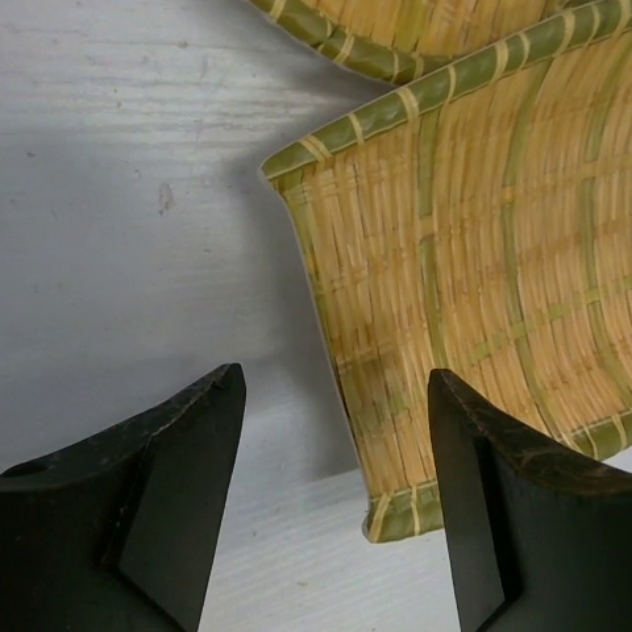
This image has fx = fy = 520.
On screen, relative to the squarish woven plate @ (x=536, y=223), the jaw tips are lower.
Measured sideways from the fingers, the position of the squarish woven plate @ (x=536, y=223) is 2.9 inches to the right.
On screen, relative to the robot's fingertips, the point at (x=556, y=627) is lower.
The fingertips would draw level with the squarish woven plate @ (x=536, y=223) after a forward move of 2.8 inches.
